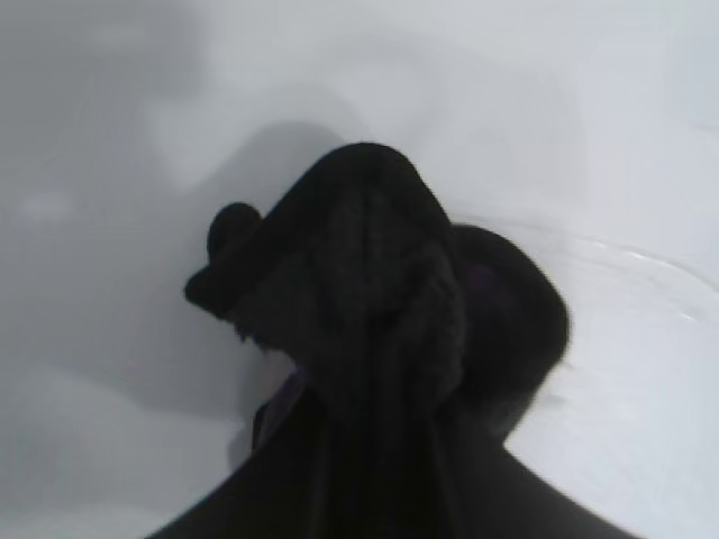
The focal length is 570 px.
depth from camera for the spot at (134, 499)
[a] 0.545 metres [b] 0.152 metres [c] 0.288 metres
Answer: b
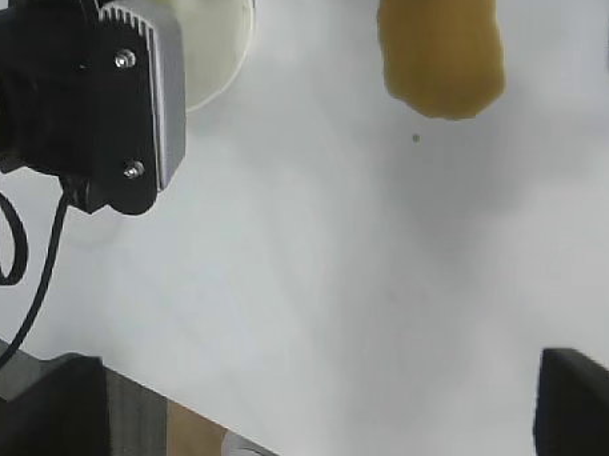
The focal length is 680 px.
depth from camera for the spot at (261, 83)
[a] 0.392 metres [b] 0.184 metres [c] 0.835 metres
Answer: a
